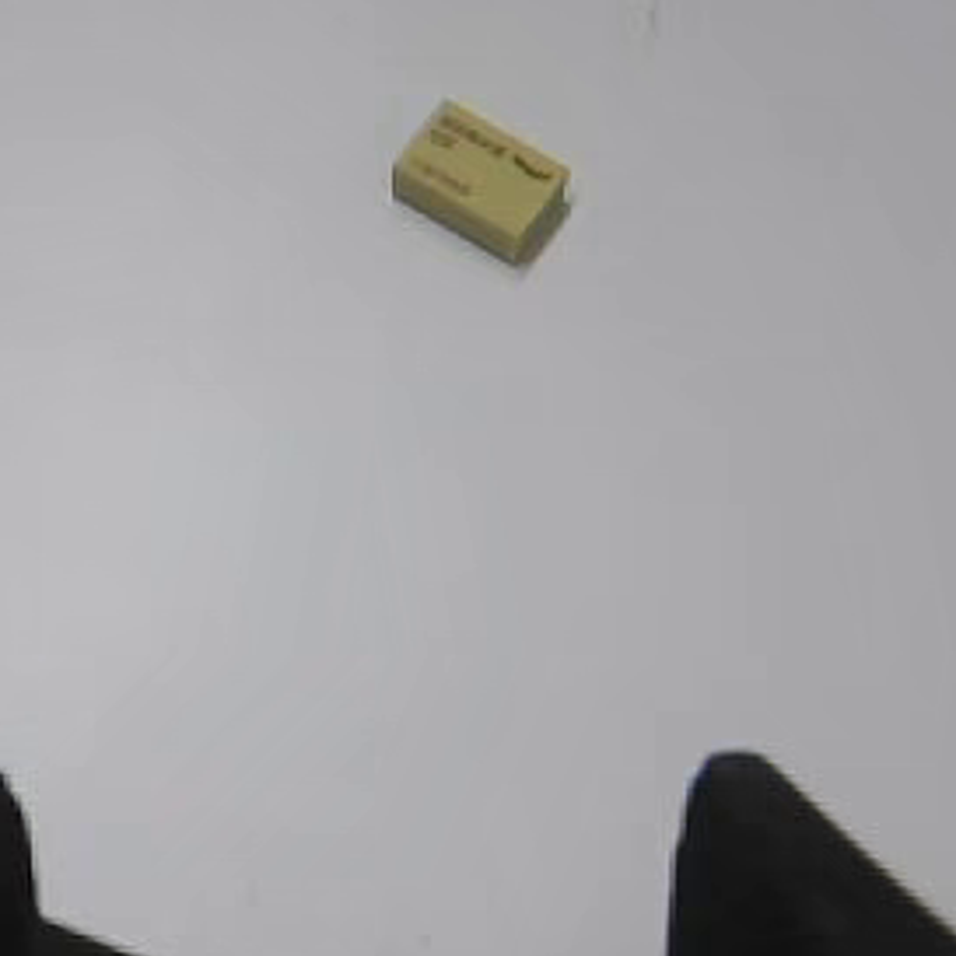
I need the length of the eraser. I need it in centimeters.
=> It's about 3.8 centimetres long.
how wide the eraser is (centimeters)?
=> 2.4 centimetres, roughly.
Estimate, in the real 3D scene, the distance from the white desk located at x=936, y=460 to the eraser located at x=485, y=173. I need it in centimeters.
=> The distance is about 11.0 centimetres.
From where this photo was taken, how far away is the white desk (centimeters)?
=> About 35.0 centimetres from the camera.
